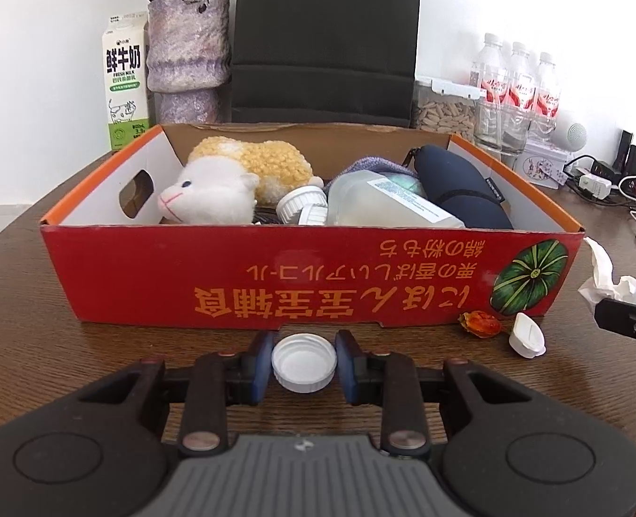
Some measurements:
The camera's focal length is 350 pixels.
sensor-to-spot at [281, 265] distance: 17 centimetres
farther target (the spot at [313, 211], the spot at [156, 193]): the spot at [156, 193]
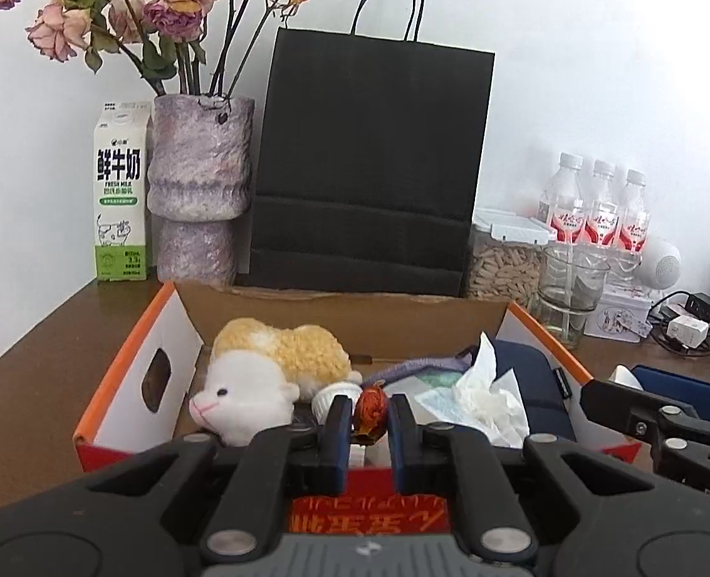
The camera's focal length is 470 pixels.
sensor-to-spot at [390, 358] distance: 45 centimetres
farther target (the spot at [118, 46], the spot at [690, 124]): the spot at [690, 124]
